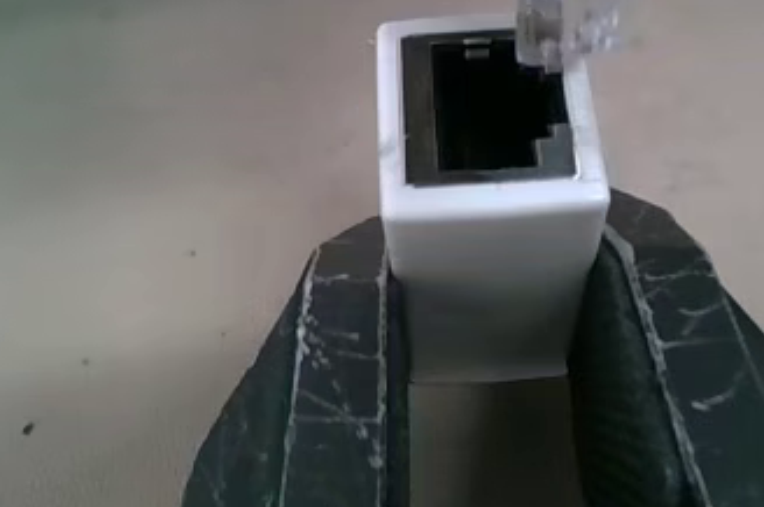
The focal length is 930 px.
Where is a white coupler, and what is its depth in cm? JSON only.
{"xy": [483, 198], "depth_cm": 7.5}
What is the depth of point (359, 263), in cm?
7.8
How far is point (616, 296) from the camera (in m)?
0.075
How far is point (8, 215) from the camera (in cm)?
12.0
